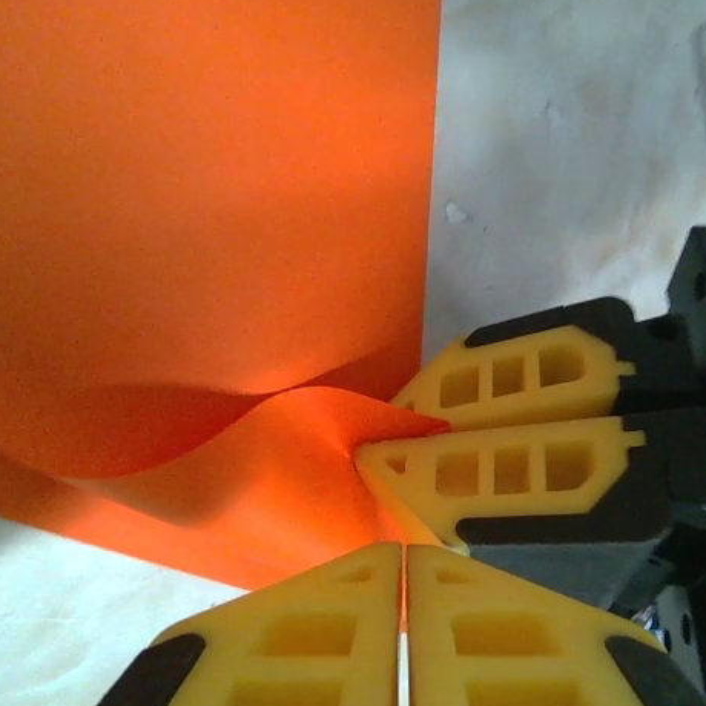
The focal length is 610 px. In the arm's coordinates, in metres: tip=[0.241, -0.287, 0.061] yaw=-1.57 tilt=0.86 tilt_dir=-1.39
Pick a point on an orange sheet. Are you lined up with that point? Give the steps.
Orange sheet: pixel (175, 178)
Where the gripper would land if it went straight down: (256, 487)
Error right in the picture ≈ -0.006 m
Error up in the picture ≈ 0.057 m
Picture right, in the arm's axes = (cos(yaw), sin(yaw)) = (cos(-1.57), sin(-1.57)) = (0.001, -1.000)
Picture up, in the arm's axes = (-sin(yaw), cos(yaw)) = (1.000, 0.001)
Move = error right × picture right + error up × picture up = -0.006 × (0.001, -1.000) + 0.057 × (1.000, 0.001) = (0.057, 0.006) m
New position = tip + move = (0.241, -0.287) + (0.057, 0.006) = (0.298, -0.281) m
Length of the move = √(0.057² + 0.006²) = 0.057 m
Lined up (within 0.02 m)? 0.057 ≥ 0.02, so no
